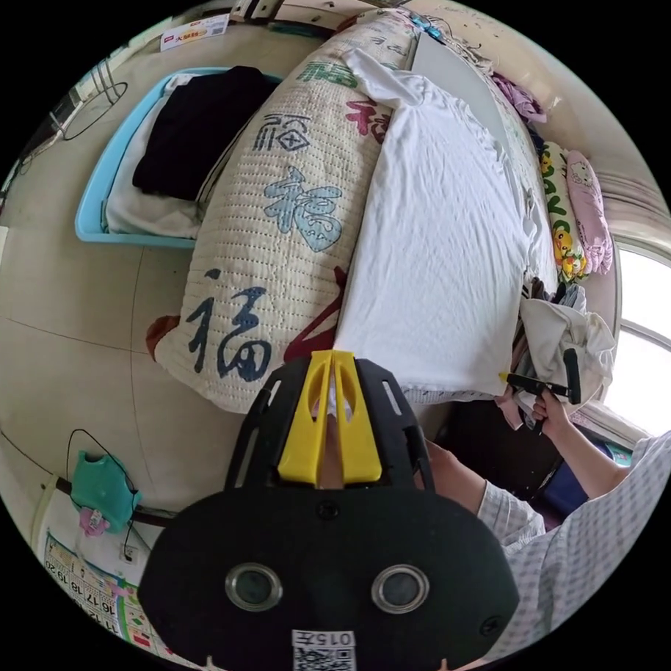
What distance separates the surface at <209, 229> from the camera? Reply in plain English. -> Its depth is about 18.3 centimeters.
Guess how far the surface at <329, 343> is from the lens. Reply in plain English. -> It's about 22.5 centimeters away.
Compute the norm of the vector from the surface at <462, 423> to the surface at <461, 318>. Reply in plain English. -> About 132.8 centimeters.
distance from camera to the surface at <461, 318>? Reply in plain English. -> It's 33.2 centimeters away.
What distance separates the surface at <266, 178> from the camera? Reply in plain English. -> Close to 17.6 centimeters.
